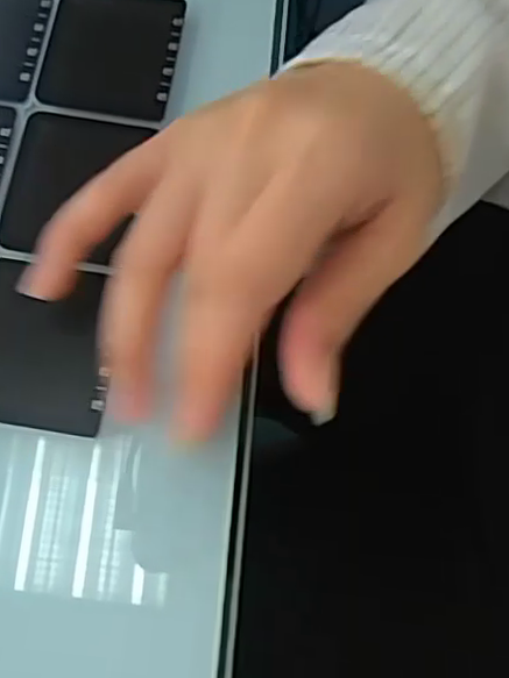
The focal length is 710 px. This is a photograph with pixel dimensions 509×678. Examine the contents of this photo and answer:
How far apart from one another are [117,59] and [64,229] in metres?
0.095

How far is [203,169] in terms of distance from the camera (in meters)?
0.192

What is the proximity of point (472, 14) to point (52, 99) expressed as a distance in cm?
14.5

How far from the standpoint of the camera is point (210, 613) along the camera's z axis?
0.668ft

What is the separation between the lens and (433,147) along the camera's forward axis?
0.210 meters

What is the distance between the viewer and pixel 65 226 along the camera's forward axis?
0.204 meters

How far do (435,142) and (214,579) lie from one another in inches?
5.52

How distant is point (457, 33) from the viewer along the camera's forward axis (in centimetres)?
21.2

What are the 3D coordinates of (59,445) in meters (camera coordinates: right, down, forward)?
(-0.062, 0.034, 0.222)

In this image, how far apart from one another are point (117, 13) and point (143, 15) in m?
0.011

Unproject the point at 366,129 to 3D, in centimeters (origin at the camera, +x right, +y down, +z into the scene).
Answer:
(2.8, -5.4, 18.5)

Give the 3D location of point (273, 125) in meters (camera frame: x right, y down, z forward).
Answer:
(0.004, -0.055, 0.182)

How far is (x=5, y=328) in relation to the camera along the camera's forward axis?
0.765ft

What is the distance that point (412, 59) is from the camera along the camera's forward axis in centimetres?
20.9

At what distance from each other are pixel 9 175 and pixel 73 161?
0.078 ft

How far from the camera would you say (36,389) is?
0.750ft

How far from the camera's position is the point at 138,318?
0.205 metres

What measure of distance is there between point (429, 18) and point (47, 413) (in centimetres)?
17.0
